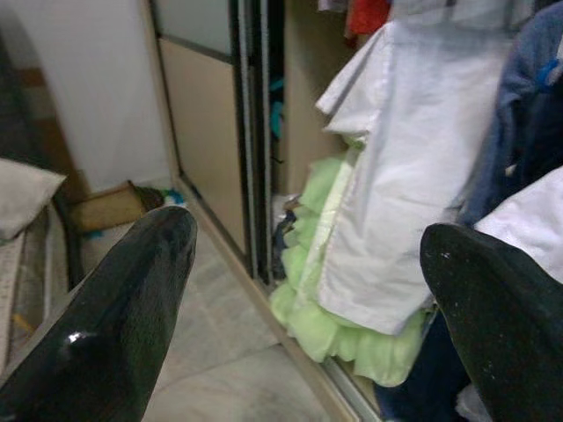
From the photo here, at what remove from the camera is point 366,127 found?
0.56 metres

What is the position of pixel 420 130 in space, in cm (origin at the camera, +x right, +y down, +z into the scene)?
(21.3, -12.7, 56.6)

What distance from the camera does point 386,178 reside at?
585mm

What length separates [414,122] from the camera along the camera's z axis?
566 millimetres

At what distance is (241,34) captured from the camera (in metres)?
0.77

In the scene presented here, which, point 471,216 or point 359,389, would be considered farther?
point 359,389

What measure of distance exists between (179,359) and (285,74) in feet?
2.64

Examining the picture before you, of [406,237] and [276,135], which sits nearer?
[406,237]

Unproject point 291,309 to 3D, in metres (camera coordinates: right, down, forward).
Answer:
(0.015, 0.214, 0.778)

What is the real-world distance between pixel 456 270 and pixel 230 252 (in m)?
1.17

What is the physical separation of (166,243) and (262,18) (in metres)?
0.78

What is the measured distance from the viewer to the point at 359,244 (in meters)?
0.61

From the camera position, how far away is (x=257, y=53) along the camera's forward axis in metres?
0.78

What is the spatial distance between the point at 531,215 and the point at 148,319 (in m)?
0.43

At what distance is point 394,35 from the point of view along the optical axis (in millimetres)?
523

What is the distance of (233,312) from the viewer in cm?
111.0
